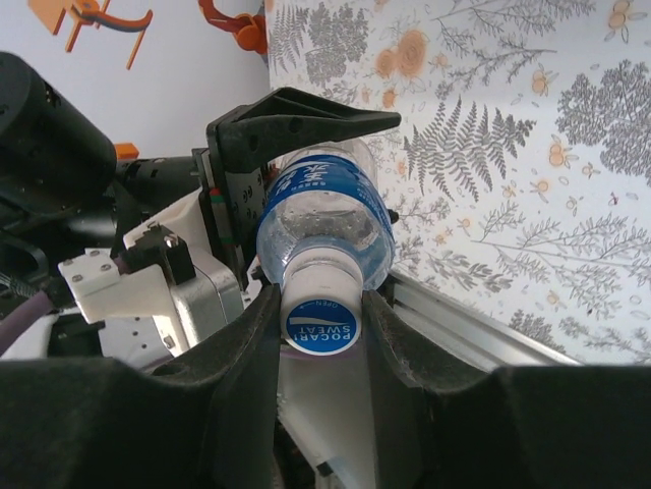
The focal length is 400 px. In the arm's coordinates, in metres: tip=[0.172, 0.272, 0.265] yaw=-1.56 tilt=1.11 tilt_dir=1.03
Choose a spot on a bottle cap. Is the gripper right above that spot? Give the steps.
Bottle cap: at (321, 318)
Going straight down, the gripper lands at: (647, 202)
Gap right in the image: about 0.014 m (measured in the arm's xy plane; from this camera angle, the point appears left of the landing spot)
Gap up in the image: about 0.001 m
Image right, in the arm's axes = (cos(yaw), sin(yaw)) = (cos(-1.56), sin(-1.56)) = (0.011, -1.000)
Image up, in the arm's axes = (-sin(yaw), cos(yaw)) = (1.000, 0.011)
Move = gap right * image right + gap up * image up = 0.014 * (0.011, -1.000) + 0.001 * (1.000, 0.011) = (0.001, -0.014) m
Target = tip + move = (0.172, 0.272) + (0.001, -0.014) = (0.173, 0.258) m
Distance to move = sqrt(0.001^2 + (-0.014)^2) = 0.014 m
Lined up (within 0.02 m)? 0.014 < 0.02, so yes
